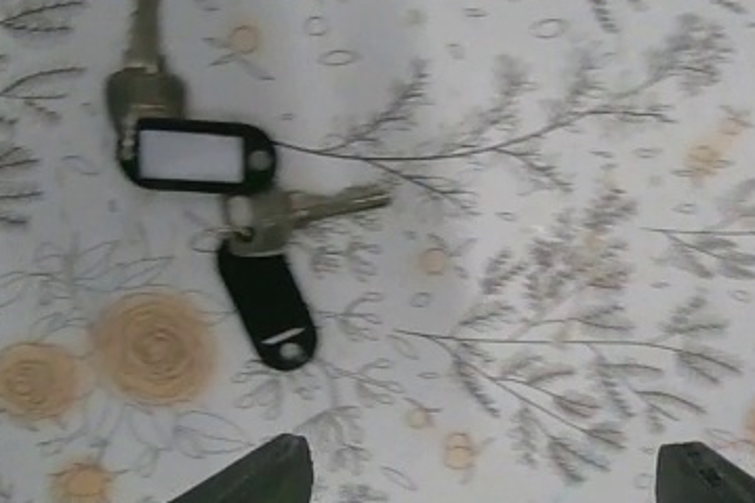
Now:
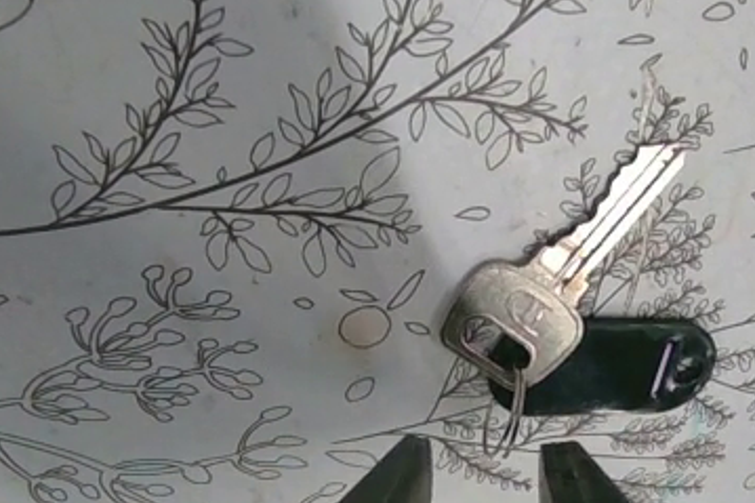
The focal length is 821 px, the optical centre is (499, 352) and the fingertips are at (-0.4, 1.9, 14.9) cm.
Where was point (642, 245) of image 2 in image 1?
[590, 267]
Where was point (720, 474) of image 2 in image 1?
[621, 463]
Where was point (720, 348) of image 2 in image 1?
[629, 357]
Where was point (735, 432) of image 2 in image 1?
[634, 430]
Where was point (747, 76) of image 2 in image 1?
[656, 190]
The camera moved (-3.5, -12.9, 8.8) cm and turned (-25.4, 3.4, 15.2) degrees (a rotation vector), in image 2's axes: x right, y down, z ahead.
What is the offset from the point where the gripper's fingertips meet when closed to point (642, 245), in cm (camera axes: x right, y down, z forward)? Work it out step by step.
Same point in image 1: (590, 267)
Lens distortion: small
With the camera's turn undone = (590, 267) rotated by (25.4, -3.4, -15.2) degrees = (468, -161)
Shift in y = -161 - 245 = -406 px
Pixels from centre = -161 - 352 = -513 px
Depth = (focal length * move down - pixels from centre * move ahead) / shift = (821 * (-12.9) - (-513) * 8.8) / (-406) = (-10590.9 - (-4514.4)) / (-406) = -6076.5 / (-406) = 15.0 cm
Right of the camera = (x - centre x) * depth / focal length = (642 - 499) * 15.0 / 821 = 2.6 cm
Down from the camera = (y - centre y) * depth / focal length = (245 - 352) * 15.0 / 821 = -2.0 cm
From the fingertips = (right, down, depth) - fingertips = (2.6, -2.0, 15.0) - (-0.4, 1.9, 14.9) = (3.0, -3.9, 0.1) cm
Between the fingers? no
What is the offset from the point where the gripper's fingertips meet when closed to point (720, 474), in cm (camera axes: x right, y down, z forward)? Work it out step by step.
Same point in image 1: (621, 463)
Lens distortion: small
With the camera's turn undone = (621, 463) rotated by (25.4, -3.4, -15.2) degrees = (552, 63)
Shift in y = 63 - 474 = -411 px
Pixels from centre = 63 - 352 = -289 px
Depth = (focal length * move down - pixels from centre * move ahead) / shift = (821 * (-12.9) - (-289) * 8.8) / (-411) = (-10590.9 - (-2543.2)) / (-411) = -8047.7 / (-411) = 19.6 cm
Right of the camera = (x - centre x) * depth / focal length = (720 - 499) * 19.6 / 821 = 5.3 cm
Down from the camera = (y - centre y) * depth / focal length = (474 - 352) * 19.6 / 821 = 2.9 cm
From the fingertips = (right, down, depth) - fingertips = (5.3, 2.9, 19.6) - (-0.4, 1.9, 14.9) = (5.7, 1.0, 4.7) cm
Between the fingers? no
